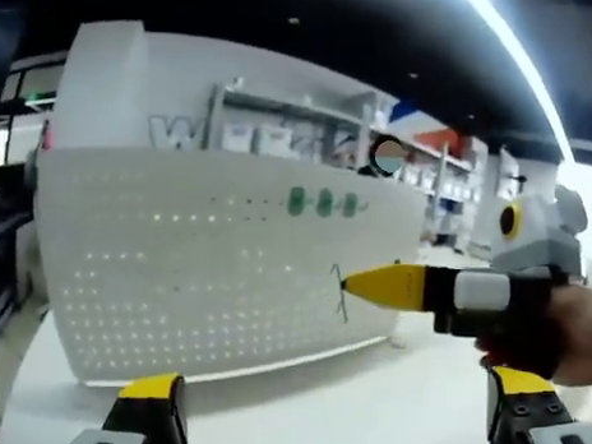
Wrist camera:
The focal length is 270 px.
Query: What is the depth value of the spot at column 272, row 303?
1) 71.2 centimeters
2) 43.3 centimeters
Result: 2)
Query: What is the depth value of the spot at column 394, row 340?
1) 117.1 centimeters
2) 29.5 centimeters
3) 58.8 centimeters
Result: 3)
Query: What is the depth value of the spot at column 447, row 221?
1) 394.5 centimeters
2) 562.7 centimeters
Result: 1)
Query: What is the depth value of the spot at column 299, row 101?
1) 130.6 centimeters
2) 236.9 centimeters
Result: 2)
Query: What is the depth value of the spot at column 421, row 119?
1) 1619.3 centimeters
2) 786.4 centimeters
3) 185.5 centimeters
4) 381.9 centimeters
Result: 4)
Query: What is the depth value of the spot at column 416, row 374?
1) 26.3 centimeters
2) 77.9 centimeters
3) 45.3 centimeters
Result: 3)
